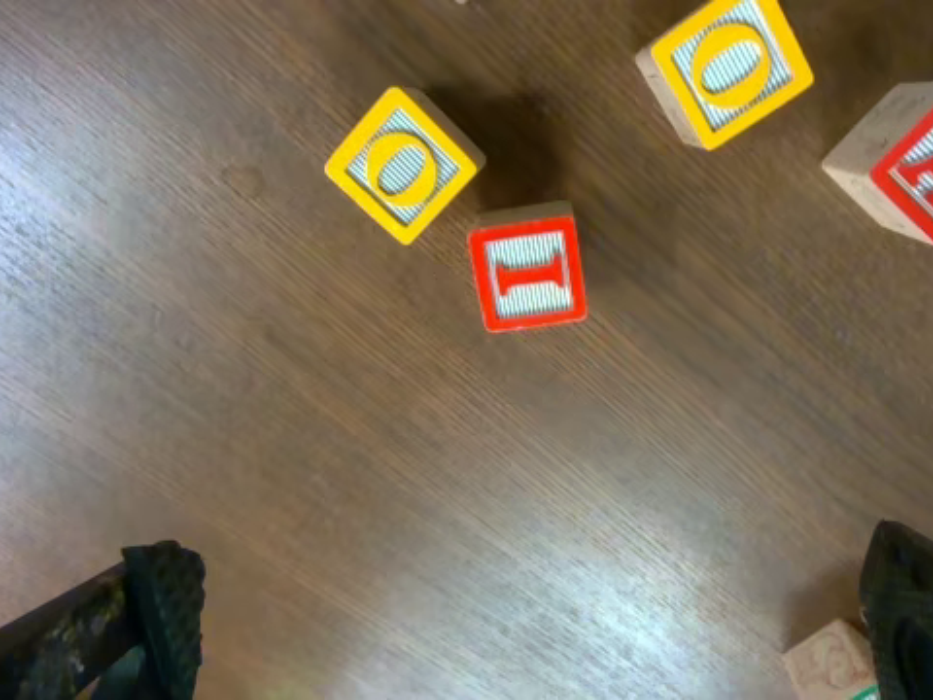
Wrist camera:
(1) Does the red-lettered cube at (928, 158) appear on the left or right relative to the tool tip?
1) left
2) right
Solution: 2
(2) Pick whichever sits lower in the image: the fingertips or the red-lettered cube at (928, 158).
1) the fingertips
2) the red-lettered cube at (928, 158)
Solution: 1
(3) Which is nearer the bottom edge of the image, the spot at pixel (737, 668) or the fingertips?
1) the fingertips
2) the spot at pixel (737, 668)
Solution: 2
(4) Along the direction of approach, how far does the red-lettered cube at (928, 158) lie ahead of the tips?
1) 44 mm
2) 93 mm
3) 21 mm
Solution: 2
